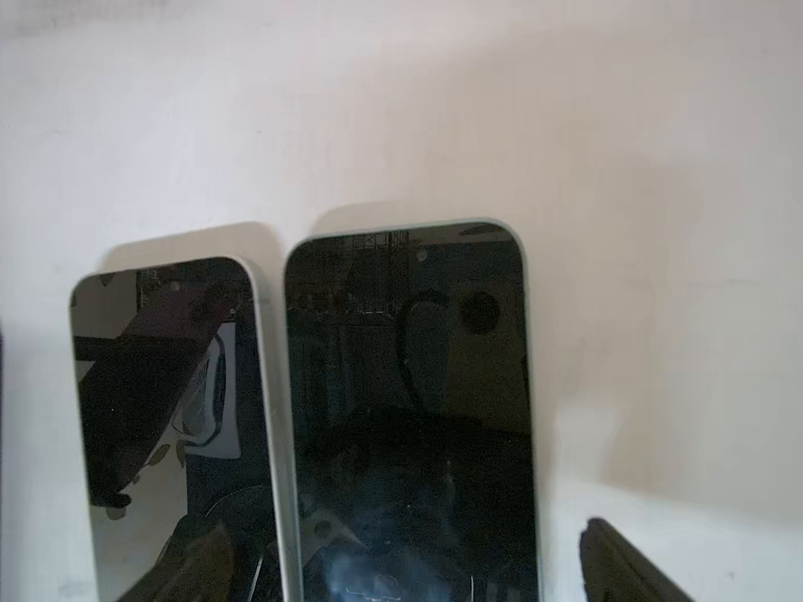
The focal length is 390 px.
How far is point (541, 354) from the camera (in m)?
0.113
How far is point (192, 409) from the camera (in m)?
0.124
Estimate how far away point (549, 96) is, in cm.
11.2
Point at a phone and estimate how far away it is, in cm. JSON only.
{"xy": [404, 304], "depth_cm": 11.1}
